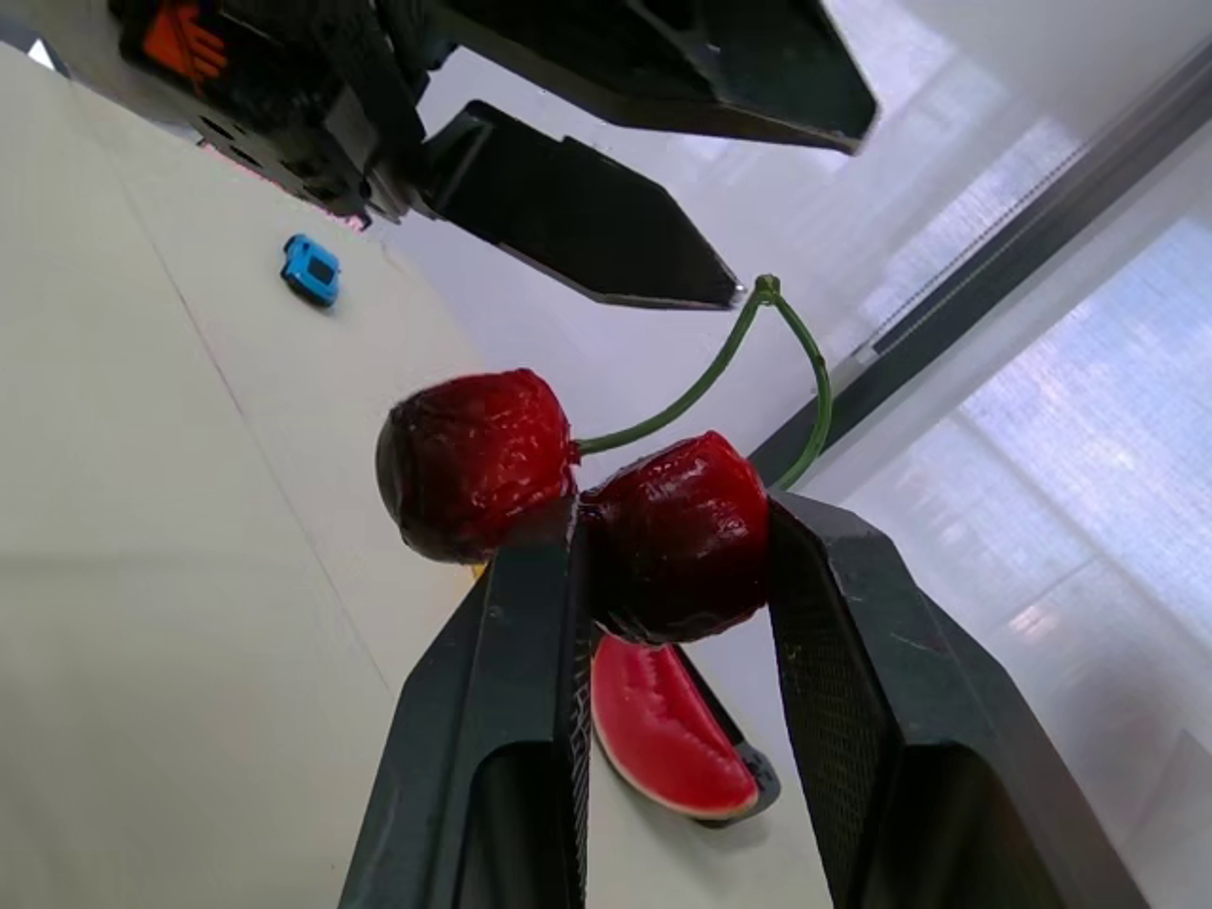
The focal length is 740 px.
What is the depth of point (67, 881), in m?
0.203
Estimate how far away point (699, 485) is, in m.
0.094
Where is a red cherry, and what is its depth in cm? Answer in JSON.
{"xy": [478, 453], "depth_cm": 10.2}
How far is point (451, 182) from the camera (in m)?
0.147
